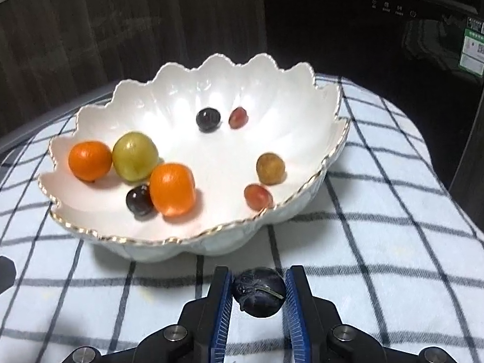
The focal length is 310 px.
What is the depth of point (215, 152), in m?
0.32
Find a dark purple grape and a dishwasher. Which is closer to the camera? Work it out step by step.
Dark purple grape: pixel (259, 292), depth ~ 10.8 cm
Dishwasher: pixel (378, 24), depth ~ 46.6 cm
Comparison: 10.8 < 46.6
Closer: dark purple grape
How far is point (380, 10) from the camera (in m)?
0.44
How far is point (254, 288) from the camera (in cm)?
10.9
